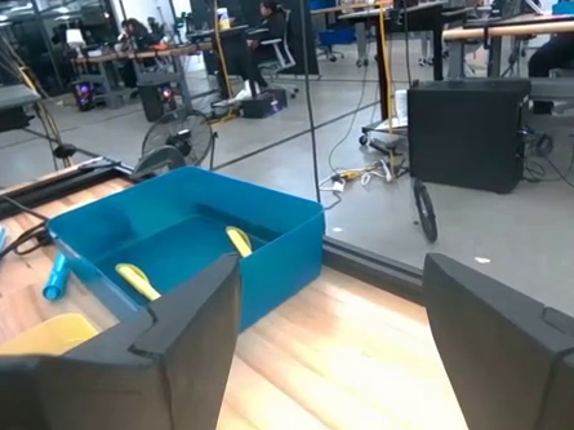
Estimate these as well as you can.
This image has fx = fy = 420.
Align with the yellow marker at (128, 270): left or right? Confirmed: left.
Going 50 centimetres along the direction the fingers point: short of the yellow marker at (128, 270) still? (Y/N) N
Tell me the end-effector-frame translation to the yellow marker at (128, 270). You'd move 18.3 centimetres to the left, 16.3 centimetres down and 28.2 centimetres forward.
